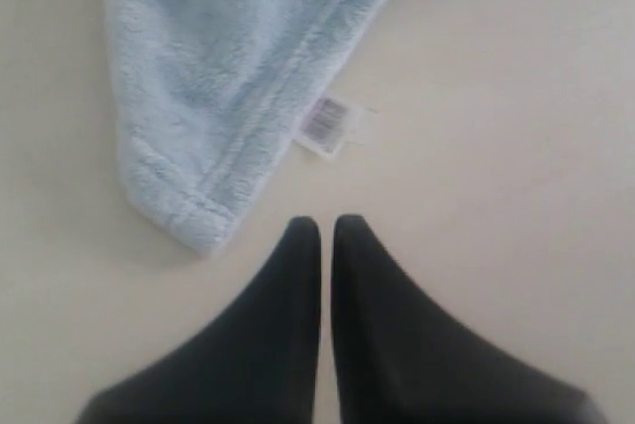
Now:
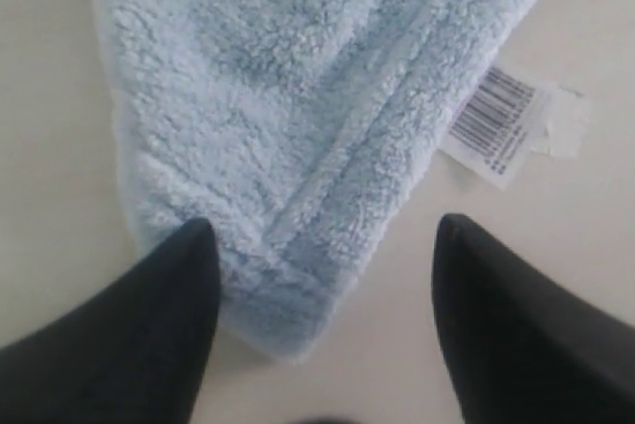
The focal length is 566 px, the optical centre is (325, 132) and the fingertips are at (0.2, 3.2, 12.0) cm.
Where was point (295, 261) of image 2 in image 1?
[214, 198]
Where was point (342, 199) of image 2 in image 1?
[241, 165]
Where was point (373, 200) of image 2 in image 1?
[257, 164]
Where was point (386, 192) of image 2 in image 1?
[264, 160]
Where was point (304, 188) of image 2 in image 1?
[220, 161]
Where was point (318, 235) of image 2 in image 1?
[228, 184]
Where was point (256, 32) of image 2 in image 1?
[194, 77]
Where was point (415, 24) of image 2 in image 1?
[280, 73]
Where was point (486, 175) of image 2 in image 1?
[321, 153]
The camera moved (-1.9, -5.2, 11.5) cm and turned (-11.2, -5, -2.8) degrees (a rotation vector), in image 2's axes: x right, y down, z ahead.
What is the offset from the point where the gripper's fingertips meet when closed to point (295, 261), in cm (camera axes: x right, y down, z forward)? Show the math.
Match in image 1: (214, 198)
Lens distortion: small
Without the rotation = (214, 198) rotated by (11.2, 5, 2.8) degrees = (265, 83)
Disparity in y = 83 − 261 = -178 px
Pixels from centre = 83 − 132 = -49 px
Depth = (focal length × move down − pixels from centre × move ahead) / disparity = (566 × (-5.2) − (-49) × 11.5) / (-178) = (-2943.2 − (-563.5)) / (-178) = -2379.7 / (-178) = 13.4 cm
Right of the camera = (x − centre x) × depth / focal length = (295 − 325) × 13.4 / 566 = -0.7 cm
Down from the camera = (y − centre y) × depth / focal length = (261 − 132) × 13.4 / 566 = 3.1 cm
Offset = (right, down, depth) − fingertips = (-0.7, 3.1, 13.4) − (0.2, 3.2, 12.0) = (-0.9, -0.1, 1.4) cm
Would the fingertips close on that exact spot? maybe
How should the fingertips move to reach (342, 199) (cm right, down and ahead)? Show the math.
Match in image 1: (241, 165)
Lens distortion: small
Without the rotation = (241, 165) rotated by (11.2, 5, 2.8) degrees = (292, 51)
Disparity in y = 51 − 199 = -148 px
Pixels from centre = 51 − 132 = -81 px
Depth = (focal length × move down − pixels from centre × move ahead) / disparity = (566 × (-5.2) − (-81) × 11.5) / (-148) = (-2943.2 − (-931.5)) / (-148) = -2011.7 / (-148) = 13.6 cm
Right of the camera = (x − centre x) × depth / focal length = (342 − 325) × 13.6 / 566 = 0.4 cm
Down from the camera = (y − centre y) × depth / focal length = (199 − 132) × 13.6 / 566 = 1.6 cm
Offset = (right, down, depth) − fingertips = (0.4, 1.6, 13.6) − (0.2, 3.2, 12.0) = (0.2, -1.6, 1.6) cm
Would the fingertips close on that exact spot? no
